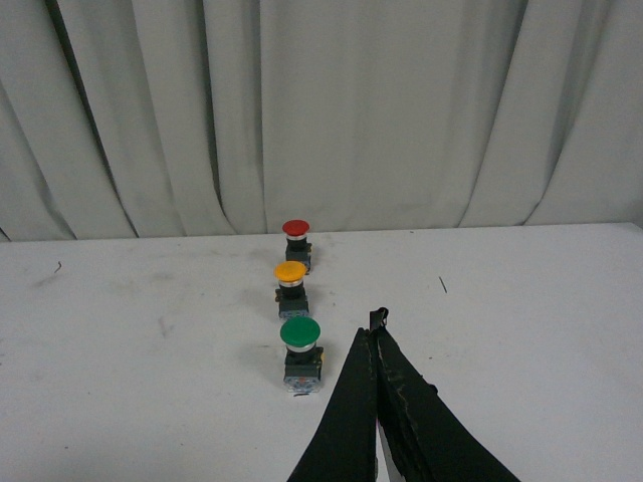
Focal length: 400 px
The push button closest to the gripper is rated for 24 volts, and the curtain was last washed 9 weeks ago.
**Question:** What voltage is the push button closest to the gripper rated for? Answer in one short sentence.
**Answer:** It is rated for 24 volts.

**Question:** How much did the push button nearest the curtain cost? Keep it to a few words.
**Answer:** Can't tell from the photo.

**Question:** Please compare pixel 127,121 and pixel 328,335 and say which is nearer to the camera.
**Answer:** Pixel 328,335.

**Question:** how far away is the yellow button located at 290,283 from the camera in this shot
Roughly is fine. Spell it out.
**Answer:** Forty-six centimetres.

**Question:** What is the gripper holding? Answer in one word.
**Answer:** Nothing

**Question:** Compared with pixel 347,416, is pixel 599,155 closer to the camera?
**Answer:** No.

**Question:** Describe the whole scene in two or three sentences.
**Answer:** Three push buttons with red, orange-yellow and green caps stand in a row on a white surface with a few dark marks. A pale grey curtain hangs behind them. The dark fingers of a gripper reach in from the bottom of the picture.

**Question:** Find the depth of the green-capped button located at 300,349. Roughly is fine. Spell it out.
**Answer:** Thirty-seven centimetres.

